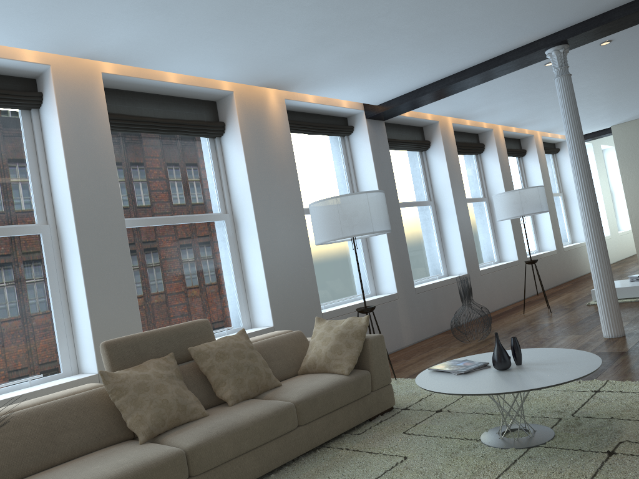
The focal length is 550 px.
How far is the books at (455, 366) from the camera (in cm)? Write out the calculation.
Opposite edges: (435, 370), (487, 362)
Real size ≈ 32.5 cm
Apparent size = sqrt((487 - 435)^2 + (370 - 362)^2) = 53 px
Depth = focal length * real size / apparent size = 550 * 32.5 / 53 = 337.3 cm
